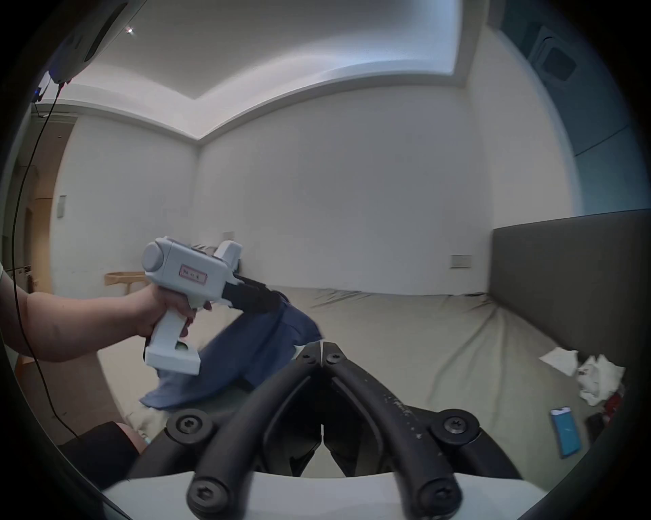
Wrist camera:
- Tell me the distance from the viewpoint to point x=349, y=257. Answer in a sentence.
- Relative to the camera, point x=349, y=257 sits at a depth of 1.50m.
- Depth of point x=286, y=370 from the viewer? Answer in a sentence.
- Measured from the camera, point x=286, y=370 is 0.08m away.
- What's the camera's distance to point x=258, y=160? Answer in a sentence.
- Point x=258, y=160 has a depth from the camera of 1.67m.
- How far is point x=258, y=160 away from point x=432, y=390? Answer in a sentence.
- Point x=258, y=160 and point x=432, y=390 are 2.09m apart.
- How far is point x=432, y=390 from where the picture was taken? Answer in a sentence.
- In this image, the depth of point x=432, y=390 is roughly 0.38m.
- Guess how far point x=331, y=370 is from the lens. Answer in a sentence.
- The distance between the lens and point x=331, y=370 is 0.08m.
